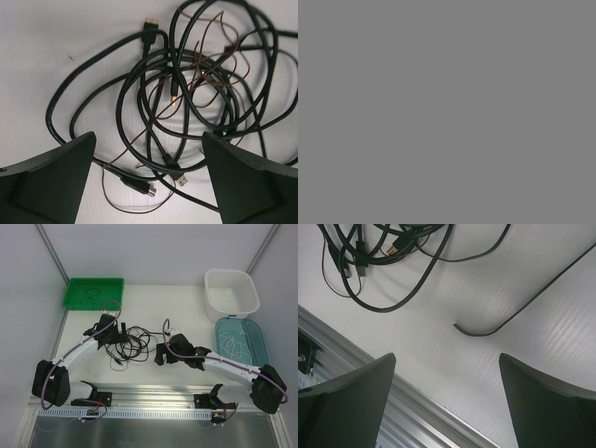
Q1. Work out how far the spot at pixel [482, 300] is from the camera's viewpoint. Use metres. Return JSON.
A1. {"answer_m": 0.213}

Q2. I need the actual distance from the aluminium rail @ [352, 356] to the spot at pixel [333, 276], not the on-screen one. Use metres. Return JSON.
A2. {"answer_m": 0.134}

Q3. Distance of the aluminium rail @ [352, 356] from the lens, in metres? Return JSON.
A3. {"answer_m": 0.313}

Q4. What distance is there between the spot at pixel [500, 334] and the spot at pixel [540, 237], in metres? Return JSON.
A4. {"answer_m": 0.105}

Q5. What is the depth value of the spot at pixel [334, 269], in metres? Return JSON.
A5. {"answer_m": 0.292}

